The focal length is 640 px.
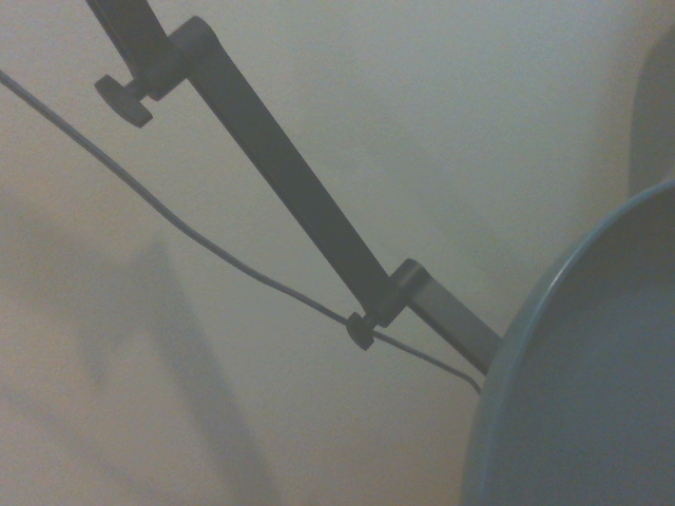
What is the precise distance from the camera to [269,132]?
412 mm

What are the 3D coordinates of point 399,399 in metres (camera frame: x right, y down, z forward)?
(0.071, 0.168, 0.733)

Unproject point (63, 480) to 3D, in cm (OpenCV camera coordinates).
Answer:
(-21.9, 18.3, 51.7)

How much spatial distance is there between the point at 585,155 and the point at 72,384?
2.188ft

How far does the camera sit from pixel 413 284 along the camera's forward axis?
474 millimetres

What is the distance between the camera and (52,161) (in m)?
0.451

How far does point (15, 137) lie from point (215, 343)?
23.4 centimetres

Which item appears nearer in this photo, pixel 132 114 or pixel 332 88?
pixel 132 114

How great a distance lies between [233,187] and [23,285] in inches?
6.88

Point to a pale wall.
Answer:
(422, 127)

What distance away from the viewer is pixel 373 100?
23.91 inches

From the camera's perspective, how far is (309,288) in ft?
2.009

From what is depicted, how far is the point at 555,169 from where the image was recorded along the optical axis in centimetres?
80.7

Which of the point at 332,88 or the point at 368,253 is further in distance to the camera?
the point at 332,88

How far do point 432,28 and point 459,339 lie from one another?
325mm

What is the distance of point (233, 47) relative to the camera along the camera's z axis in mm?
510

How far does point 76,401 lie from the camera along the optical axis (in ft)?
1.662

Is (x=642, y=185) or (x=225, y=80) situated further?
(x=642, y=185)
